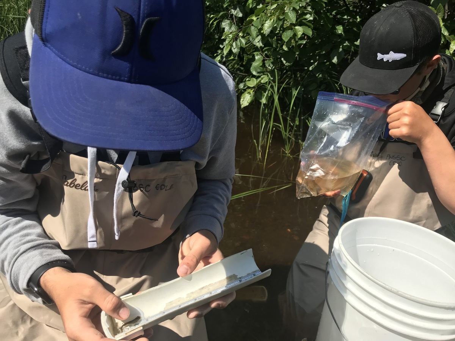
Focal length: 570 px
Find the distance between the black wristwatch and the camera. 3.3 feet
What is the maximum extent of the clear plastic zip bag located at (339, 142)? 0.9 feet
How far is the teal cord clip from me, looking through this camera? 4.4 feet
